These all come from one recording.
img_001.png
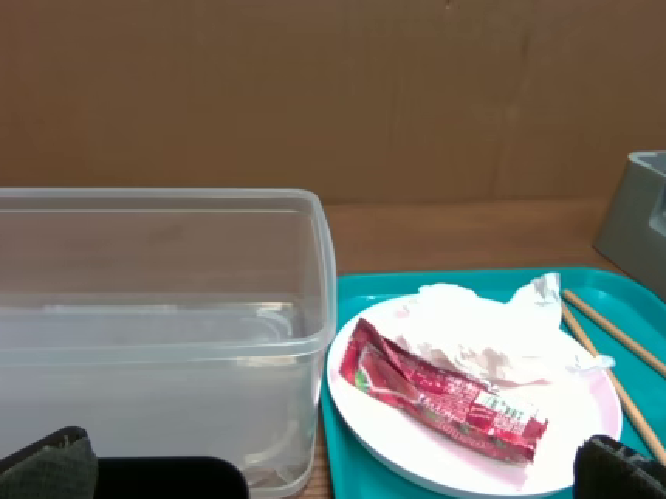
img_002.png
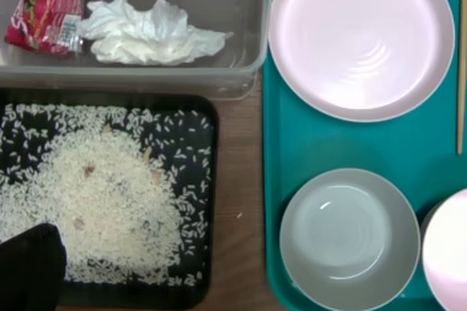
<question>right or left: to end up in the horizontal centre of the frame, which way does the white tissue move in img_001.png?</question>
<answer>left</answer>
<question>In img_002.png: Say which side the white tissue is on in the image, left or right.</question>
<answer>left</answer>
